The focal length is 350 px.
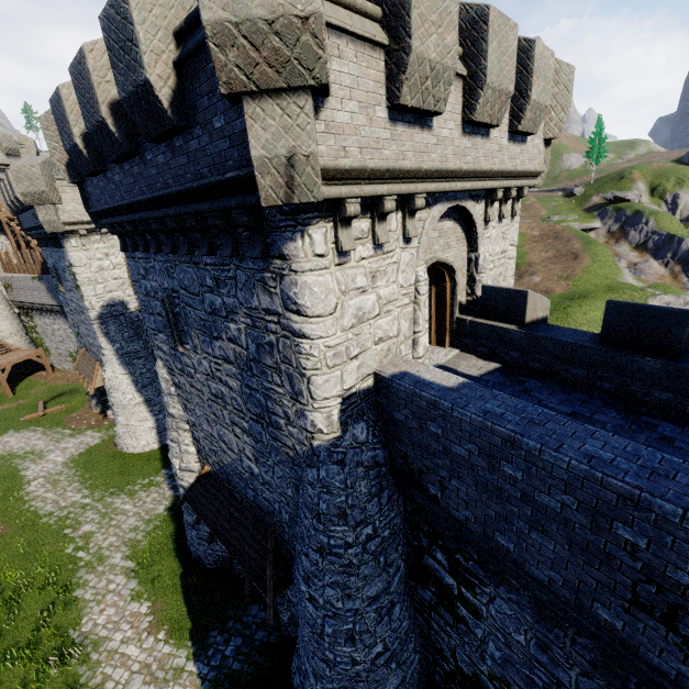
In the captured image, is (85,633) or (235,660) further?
(85,633)

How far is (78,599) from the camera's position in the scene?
1428 cm

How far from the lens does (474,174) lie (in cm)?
822

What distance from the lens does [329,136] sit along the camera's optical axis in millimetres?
5001

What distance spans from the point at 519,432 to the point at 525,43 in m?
9.00

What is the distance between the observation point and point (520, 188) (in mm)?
10941

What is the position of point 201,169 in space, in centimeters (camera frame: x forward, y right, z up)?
(599, -243, 296)

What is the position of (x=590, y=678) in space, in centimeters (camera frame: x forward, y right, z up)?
(587, 413, -562)

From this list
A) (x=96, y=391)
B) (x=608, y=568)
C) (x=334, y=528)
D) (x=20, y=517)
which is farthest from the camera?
(x=96, y=391)

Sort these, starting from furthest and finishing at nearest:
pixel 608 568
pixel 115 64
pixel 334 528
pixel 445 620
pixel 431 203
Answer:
1. pixel 445 620
2. pixel 431 203
3. pixel 334 528
4. pixel 115 64
5. pixel 608 568

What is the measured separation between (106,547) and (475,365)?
60.9 feet

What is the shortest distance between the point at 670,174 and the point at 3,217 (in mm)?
86833

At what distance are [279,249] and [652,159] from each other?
96221 millimetres

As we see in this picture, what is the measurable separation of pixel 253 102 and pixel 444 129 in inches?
165

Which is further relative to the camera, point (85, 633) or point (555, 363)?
point (85, 633)

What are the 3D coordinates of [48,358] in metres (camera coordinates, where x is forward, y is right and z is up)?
(38.33, -32.11, -1.59)

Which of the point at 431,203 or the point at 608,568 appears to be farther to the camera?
the point at 431,203

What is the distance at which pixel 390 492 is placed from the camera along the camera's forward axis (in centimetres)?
810

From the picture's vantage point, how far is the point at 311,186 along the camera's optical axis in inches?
195

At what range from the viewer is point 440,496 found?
22.9ft

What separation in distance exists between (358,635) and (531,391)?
272 inches

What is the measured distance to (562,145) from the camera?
77775 millimetres

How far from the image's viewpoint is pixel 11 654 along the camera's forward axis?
12603 mm
